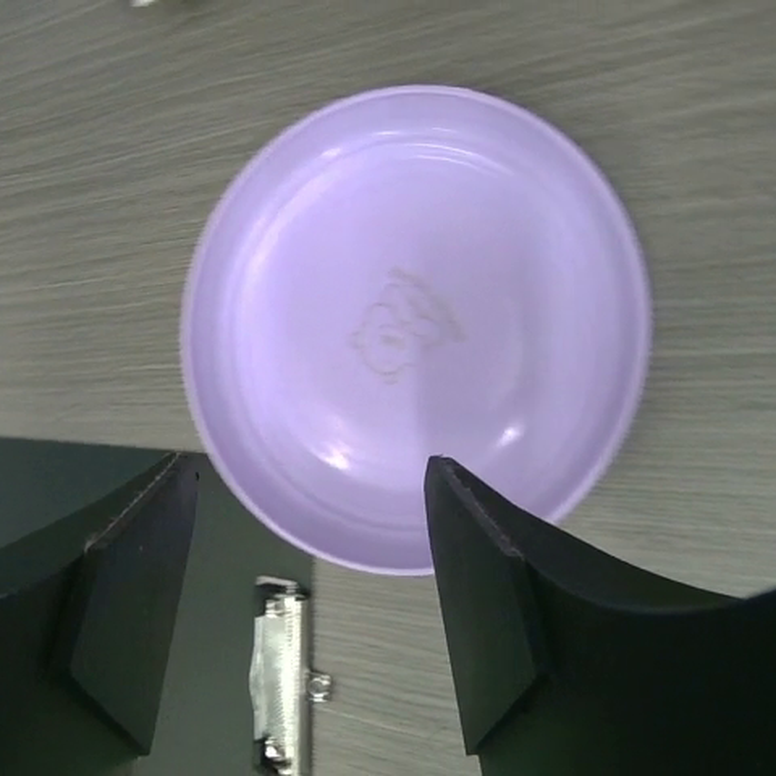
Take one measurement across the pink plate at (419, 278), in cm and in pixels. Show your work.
Real size: about 19.8 cm
Edge pixels: (192, 416), (635, 234)
Apparent size = sqrt((635 - 192)^2 + (416 - 234)^2) = 479 px
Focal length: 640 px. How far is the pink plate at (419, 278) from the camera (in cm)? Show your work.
Depth = focal length * real size / apparent size = 640 * 19.8 / 479 = 26.5 cm
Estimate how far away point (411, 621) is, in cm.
28.2
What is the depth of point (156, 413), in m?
0.35
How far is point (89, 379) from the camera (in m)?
0.37
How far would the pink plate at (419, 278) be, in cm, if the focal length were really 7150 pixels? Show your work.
Depth = focal length * real size / apparent size = 7150 * 19.8 / 479 = 295.6 cm
